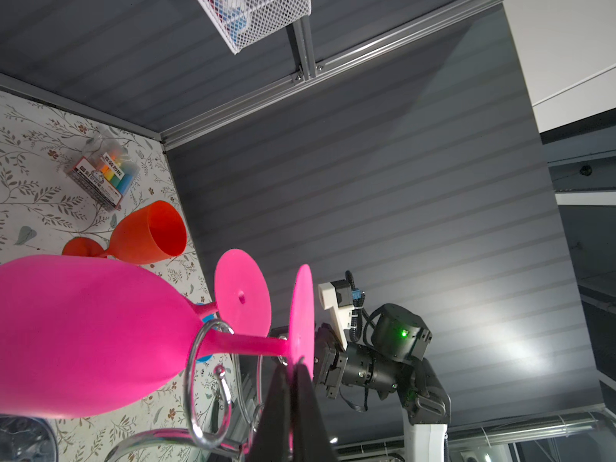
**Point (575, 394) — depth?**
72.8 cm or so.

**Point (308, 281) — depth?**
12.8 cm or so.

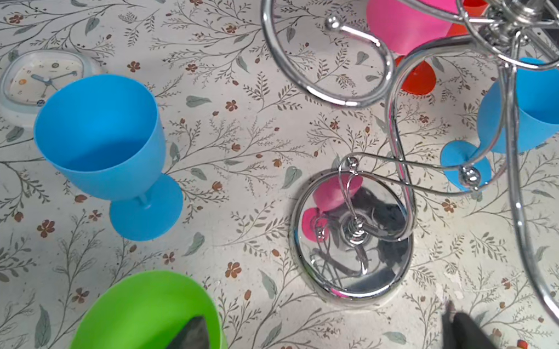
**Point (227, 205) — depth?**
45.2 cm or so.

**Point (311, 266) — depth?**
41.5 cm or so.

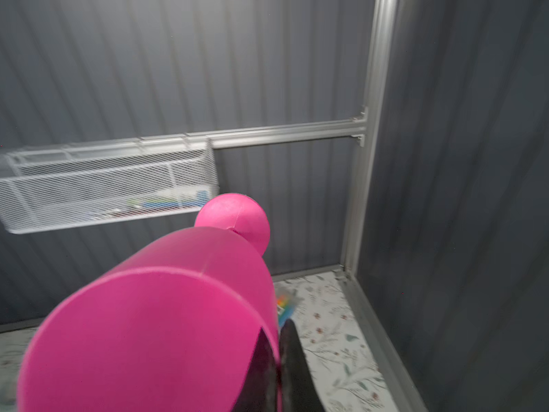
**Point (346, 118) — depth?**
56.5 cm or so.

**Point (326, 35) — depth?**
47.0 cm or so.

